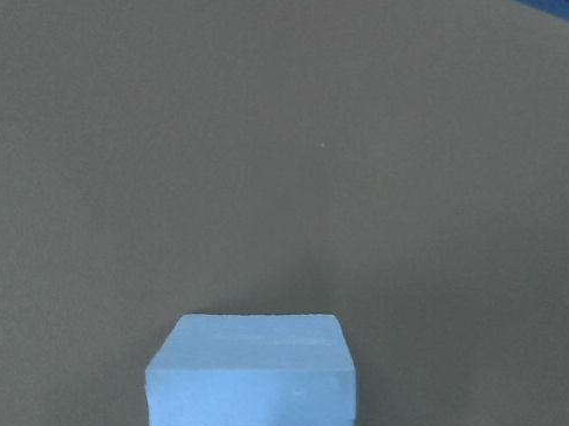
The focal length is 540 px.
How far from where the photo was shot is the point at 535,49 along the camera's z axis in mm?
203

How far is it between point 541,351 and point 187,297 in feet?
0.464

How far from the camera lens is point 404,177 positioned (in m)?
0.206

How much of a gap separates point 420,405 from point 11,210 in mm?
176

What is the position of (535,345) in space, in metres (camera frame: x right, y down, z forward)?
(0.100, 0.053, 0.212)

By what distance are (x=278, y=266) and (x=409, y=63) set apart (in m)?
0.090

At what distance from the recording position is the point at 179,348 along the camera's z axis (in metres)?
0.165

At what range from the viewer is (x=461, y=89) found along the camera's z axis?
0.204 meters

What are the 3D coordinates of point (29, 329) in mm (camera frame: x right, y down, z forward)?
(-99, 45, 211)

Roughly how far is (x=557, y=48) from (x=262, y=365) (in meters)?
0.159

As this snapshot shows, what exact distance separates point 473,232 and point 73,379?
0.546 ft

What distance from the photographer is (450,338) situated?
21.1 centimetres

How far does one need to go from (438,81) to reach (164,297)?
13.2 cm

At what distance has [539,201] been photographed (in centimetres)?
20.7

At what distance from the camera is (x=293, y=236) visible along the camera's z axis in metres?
0.208

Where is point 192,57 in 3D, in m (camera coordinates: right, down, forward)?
(-0.034, -0.057, 0.203)

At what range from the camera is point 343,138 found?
205mm

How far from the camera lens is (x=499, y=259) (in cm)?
20.9
